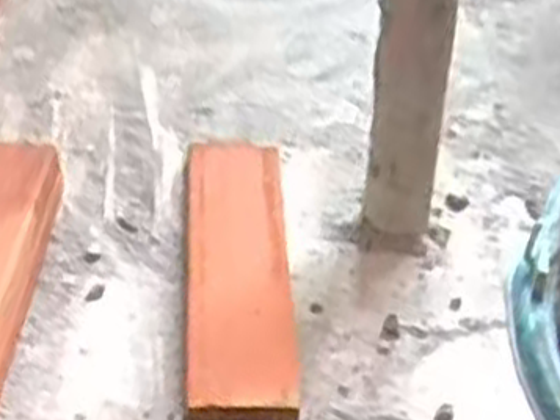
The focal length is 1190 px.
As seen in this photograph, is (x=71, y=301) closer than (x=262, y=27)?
Yes

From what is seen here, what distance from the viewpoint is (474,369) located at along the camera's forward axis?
646 millimetres

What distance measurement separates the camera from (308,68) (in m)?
0.877

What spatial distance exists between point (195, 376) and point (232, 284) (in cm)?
5.5

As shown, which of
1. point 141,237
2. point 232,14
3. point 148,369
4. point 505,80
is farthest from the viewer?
point 232,14

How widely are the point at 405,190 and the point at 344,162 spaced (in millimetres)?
82

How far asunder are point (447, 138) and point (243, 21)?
21.6cm

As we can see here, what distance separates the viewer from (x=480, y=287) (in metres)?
0.694

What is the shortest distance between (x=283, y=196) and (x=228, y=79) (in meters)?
0.140

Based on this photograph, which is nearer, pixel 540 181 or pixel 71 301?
pixel 71 301

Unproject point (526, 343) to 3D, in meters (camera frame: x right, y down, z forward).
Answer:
(0.091, 0.050, 0.440)

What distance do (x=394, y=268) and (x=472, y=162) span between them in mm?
104

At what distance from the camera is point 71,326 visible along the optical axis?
667 mm

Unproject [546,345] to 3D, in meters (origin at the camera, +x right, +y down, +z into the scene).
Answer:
(0.097, 0.049, 0.432)

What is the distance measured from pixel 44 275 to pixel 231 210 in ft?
0.379

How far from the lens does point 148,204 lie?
2.415ft

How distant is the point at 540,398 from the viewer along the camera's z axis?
426 millimetres

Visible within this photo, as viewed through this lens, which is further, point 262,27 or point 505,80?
point 262,27

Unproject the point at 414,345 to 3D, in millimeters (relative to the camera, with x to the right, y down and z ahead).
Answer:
(75, 75, 658)

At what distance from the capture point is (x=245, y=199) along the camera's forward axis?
0.716 metres

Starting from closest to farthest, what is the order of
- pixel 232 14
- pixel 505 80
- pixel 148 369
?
1. pixel 148 369
2. pixel 505 80
3. pixel 232 14

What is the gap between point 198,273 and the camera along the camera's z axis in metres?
0.675

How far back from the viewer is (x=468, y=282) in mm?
700
